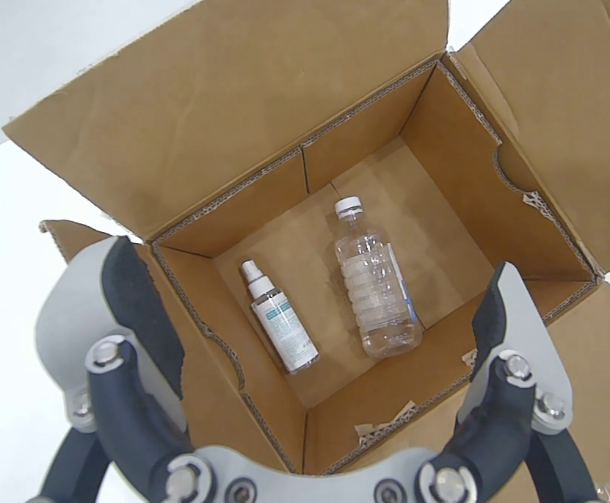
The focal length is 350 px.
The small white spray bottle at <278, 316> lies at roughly 39 cm from the camera.
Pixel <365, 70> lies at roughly 27 cm from the camera.
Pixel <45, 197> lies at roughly 45 cm from the camera.
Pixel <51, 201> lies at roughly 45 cm from the camera.
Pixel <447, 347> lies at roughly 33 cm from the camera.
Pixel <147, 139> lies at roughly 23 cm from the camera.
